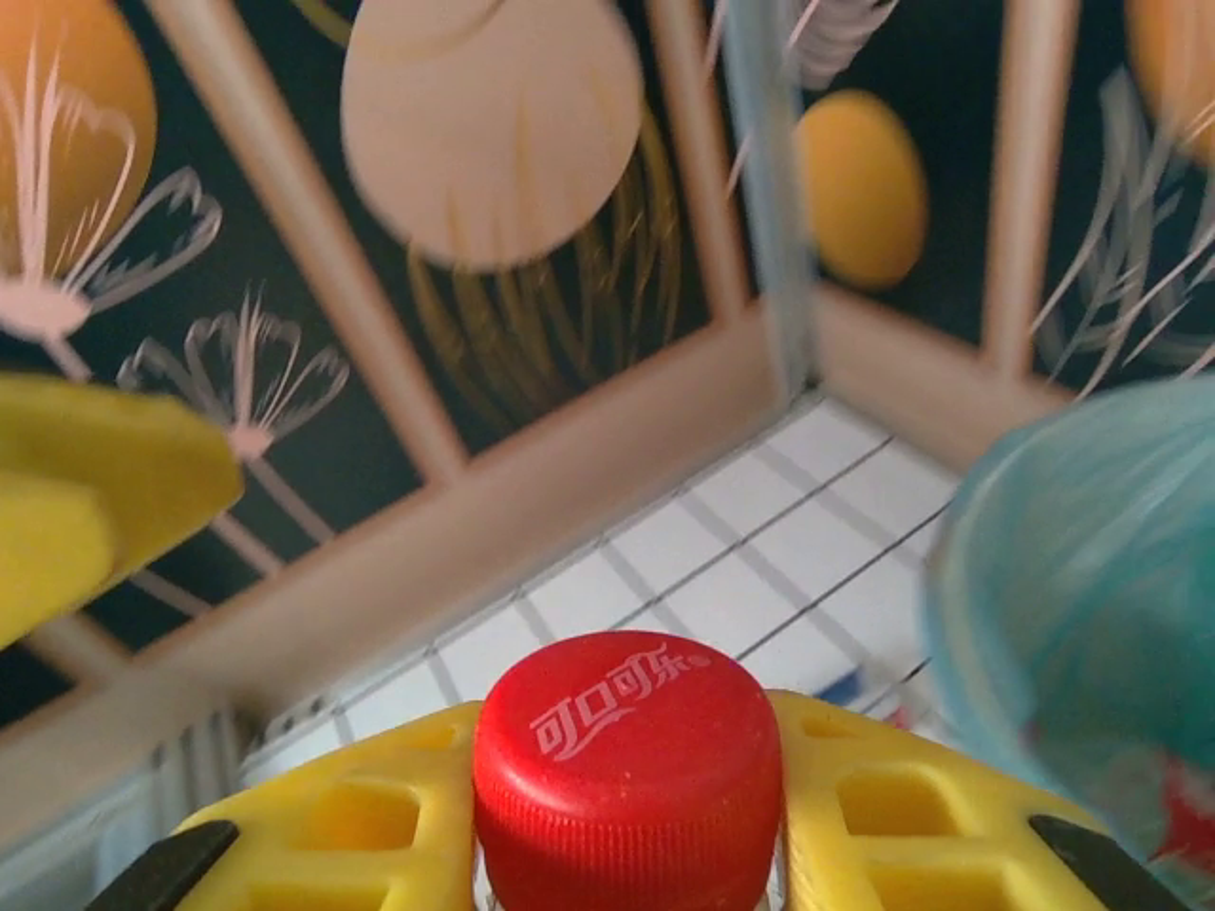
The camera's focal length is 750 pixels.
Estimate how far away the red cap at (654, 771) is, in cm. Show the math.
Physical span ~ 2.9 cm
Opposite edges: (473, 771), (781, 771)
Span in pixels = 781 - 473 = 308 px
Distance from the camera = focal length * physical span / span in pixels = 750 * 2.9 / 308 = 7.1 cm
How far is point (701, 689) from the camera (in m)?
0.076
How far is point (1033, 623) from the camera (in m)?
0.372
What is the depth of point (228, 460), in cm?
16.4
